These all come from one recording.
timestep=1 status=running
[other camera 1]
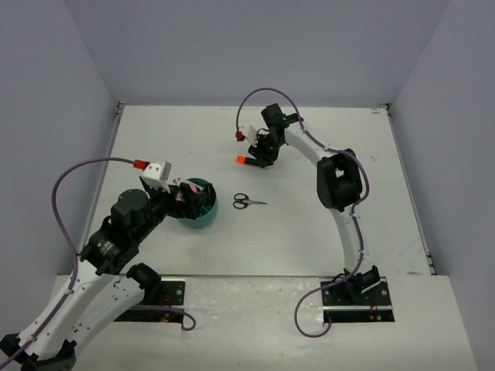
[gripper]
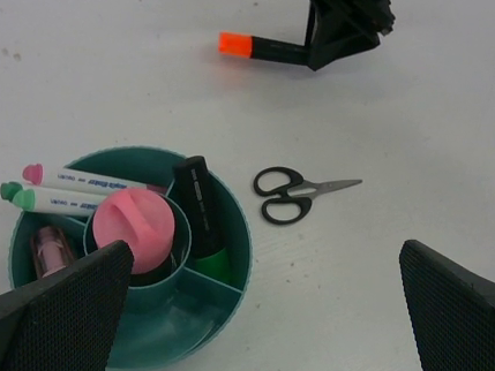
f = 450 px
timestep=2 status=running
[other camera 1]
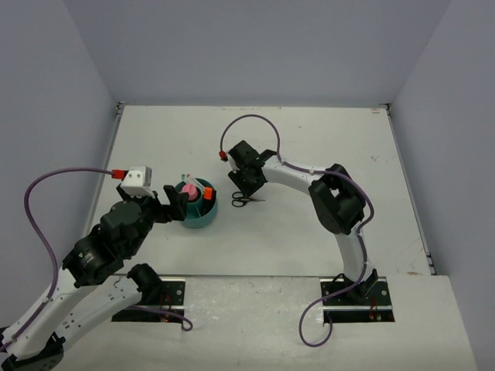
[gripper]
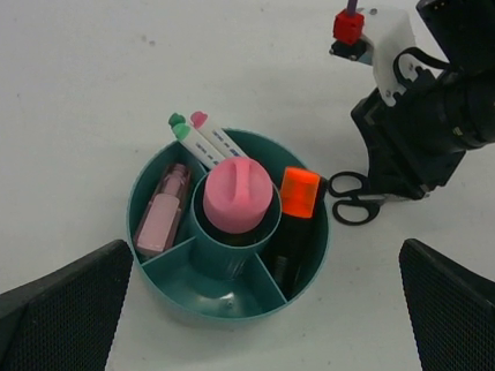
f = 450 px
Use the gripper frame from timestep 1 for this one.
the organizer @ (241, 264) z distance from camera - 32.0cm
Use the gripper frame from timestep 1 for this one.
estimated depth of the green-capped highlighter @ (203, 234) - 32.3cm
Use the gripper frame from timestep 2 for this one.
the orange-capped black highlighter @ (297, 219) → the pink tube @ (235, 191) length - 8.0cm
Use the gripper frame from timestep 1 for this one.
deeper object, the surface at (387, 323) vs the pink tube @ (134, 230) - The surface at (387, 323)
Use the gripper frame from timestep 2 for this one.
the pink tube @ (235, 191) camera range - 26.6cm
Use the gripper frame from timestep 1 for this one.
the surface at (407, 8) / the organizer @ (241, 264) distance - 45.5cm
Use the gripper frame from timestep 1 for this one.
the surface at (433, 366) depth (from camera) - 11.4cm
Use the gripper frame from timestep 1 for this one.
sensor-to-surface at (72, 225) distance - 29.6cm
